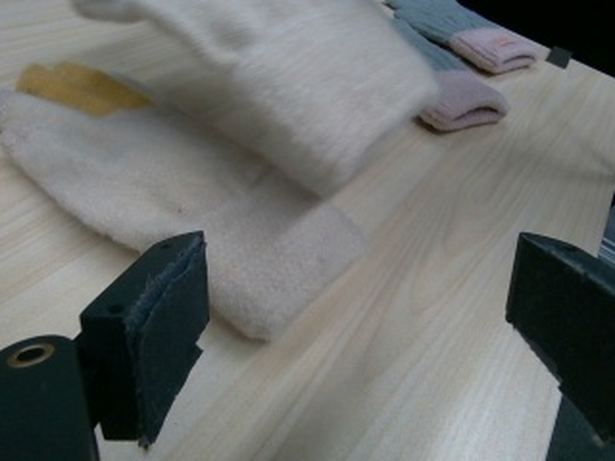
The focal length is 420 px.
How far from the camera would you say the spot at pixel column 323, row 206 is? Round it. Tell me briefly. Approximately 19 cm.
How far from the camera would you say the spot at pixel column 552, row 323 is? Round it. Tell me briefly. Approximately 8 cm.
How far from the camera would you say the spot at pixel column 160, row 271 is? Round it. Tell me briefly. Approximately 8 cm.
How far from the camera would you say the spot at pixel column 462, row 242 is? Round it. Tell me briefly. Approximately 21 cm.
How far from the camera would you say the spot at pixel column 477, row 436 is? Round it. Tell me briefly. Approximately 15 cm.
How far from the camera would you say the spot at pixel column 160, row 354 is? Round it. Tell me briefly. Approximately 7 cm.
